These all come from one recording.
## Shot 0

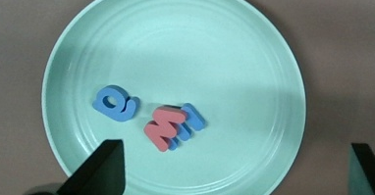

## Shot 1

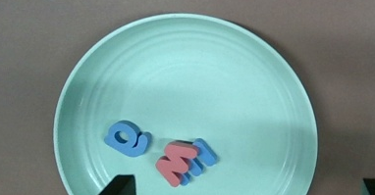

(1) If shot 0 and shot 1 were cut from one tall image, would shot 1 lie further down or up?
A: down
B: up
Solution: B
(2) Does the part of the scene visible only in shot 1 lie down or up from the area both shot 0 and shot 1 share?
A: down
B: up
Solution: B
